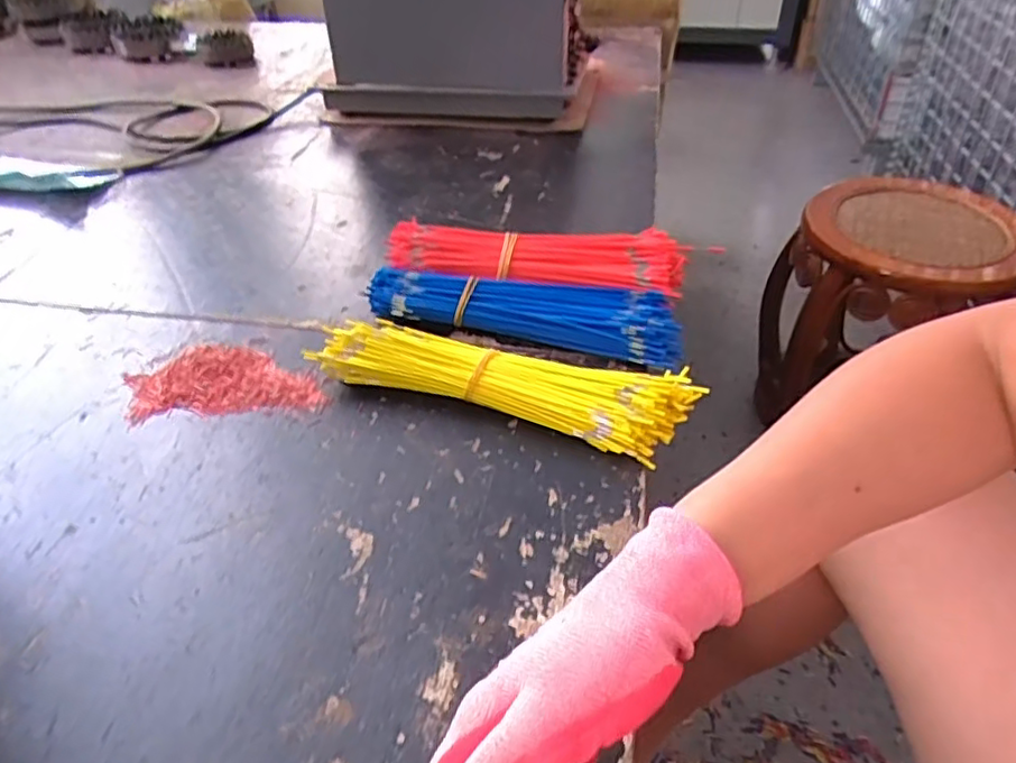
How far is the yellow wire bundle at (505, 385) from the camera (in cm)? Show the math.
Edges: (324, 328), (676, 427)
Physical size ≈ 26.2 cm
Apparent size = √((676 - 324)² + (427 - 328)²) = 366 px
Focal length ≈ 700 px
Depth = focal length · physical size / apparent size = 700 · 26.2 / 366 = 50.1 cm
